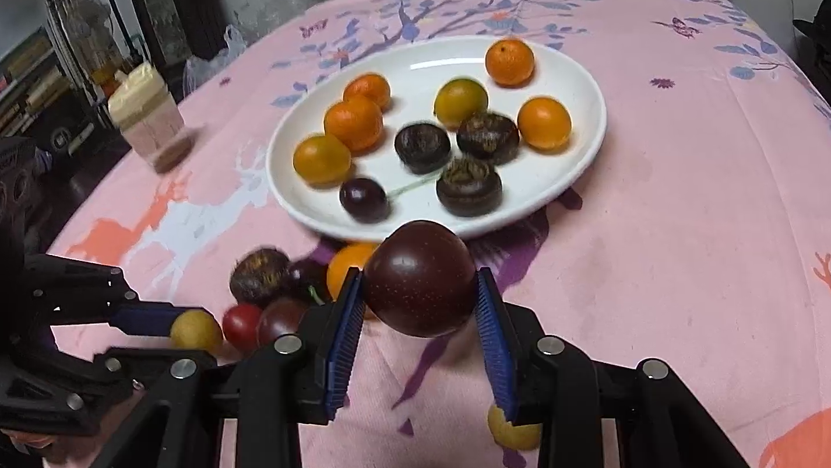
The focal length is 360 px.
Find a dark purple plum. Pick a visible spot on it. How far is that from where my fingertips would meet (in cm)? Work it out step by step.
Where the fingertips would meet: at (423, 286), depth: about 12.9 cm
Dark purple plum: at (420, 286), depth: about 10.5 cm
Ahead = object depth - fingertip depth = 10.5 - 12.9 = -2.4 cm
Right of the fingertips: about -0.1 cm
Down from the fingertips: about -0.7 cm
Distance = sqrt(ahead^2 + right^2 + down^2) = sqrt((-2.4)^2 + (-0.1)^2 + (-0.7)^2) = 2.5 cm
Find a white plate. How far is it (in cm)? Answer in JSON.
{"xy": [585, 93], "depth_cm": 24.1}
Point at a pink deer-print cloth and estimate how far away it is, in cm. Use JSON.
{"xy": [710, 198], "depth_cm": 17.3}
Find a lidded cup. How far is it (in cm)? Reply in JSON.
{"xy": [148, 122], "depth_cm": 31.7}
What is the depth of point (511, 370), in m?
0.072
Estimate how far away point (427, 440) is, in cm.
12.7
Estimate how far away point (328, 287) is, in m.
0.176
